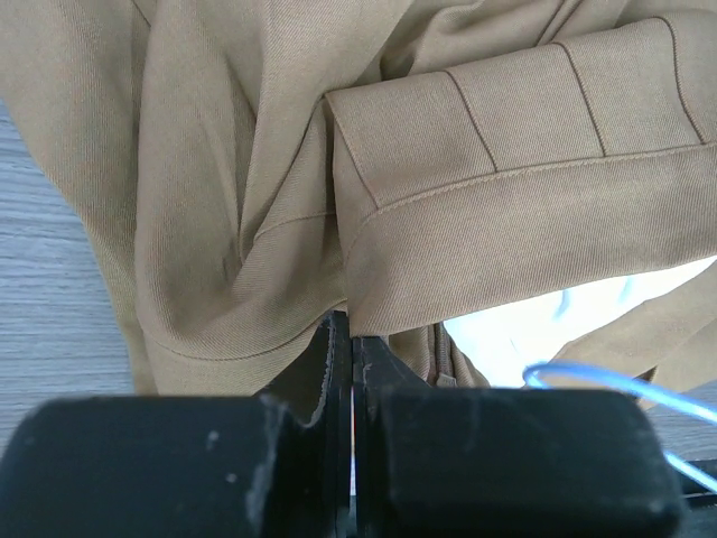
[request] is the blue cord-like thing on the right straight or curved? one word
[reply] curved
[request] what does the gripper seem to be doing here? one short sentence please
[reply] it seems to be handling a tan piece of clothing, maybe to fold or move it.
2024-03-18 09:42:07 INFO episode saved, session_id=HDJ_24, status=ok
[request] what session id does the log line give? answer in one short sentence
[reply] the session id is HDJ_24.
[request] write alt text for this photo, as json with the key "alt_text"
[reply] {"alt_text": "a black gripper at a crumpled tan garment lying on a grey wood-look surface"}
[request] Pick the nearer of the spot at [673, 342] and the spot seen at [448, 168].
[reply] spot seen at [448, 168]
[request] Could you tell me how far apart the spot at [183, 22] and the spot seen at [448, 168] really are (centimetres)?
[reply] 9.5
